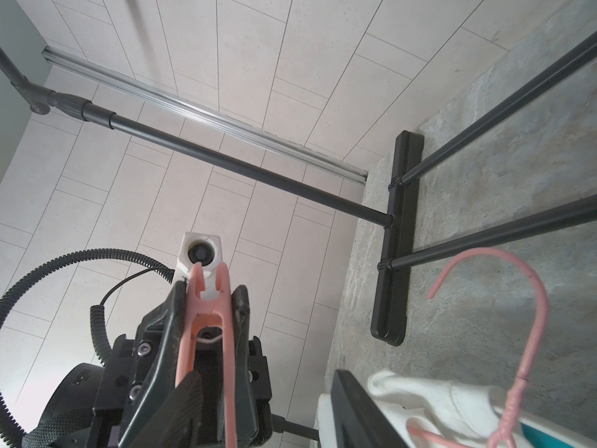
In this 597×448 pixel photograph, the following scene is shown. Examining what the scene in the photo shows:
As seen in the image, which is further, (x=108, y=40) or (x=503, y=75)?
(x=108, y=40)

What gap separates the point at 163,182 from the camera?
675 mm

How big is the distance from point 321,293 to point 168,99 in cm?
67.8

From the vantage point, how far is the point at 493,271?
1.051 ft

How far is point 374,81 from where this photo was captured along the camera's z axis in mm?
535

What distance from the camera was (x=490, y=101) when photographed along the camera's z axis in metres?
0.417

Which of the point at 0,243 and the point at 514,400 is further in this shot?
the point at 0,243

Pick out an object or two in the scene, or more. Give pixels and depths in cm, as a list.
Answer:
- pink clothespin (207, 310): 10.8 cm

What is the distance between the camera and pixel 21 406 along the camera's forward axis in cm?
48.0

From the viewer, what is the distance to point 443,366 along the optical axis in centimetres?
33.4

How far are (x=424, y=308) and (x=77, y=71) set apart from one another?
0.997 meters

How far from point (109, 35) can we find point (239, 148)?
15.20 inches

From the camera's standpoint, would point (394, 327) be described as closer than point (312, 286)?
Yes

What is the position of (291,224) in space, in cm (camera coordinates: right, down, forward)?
(-2.6, 0.4, 74.1)

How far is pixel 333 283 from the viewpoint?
734mm

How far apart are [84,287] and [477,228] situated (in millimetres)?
814

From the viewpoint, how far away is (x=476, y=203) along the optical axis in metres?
0.376

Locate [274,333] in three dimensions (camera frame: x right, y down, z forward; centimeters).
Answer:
(-6.9, 27.9, 66.5)
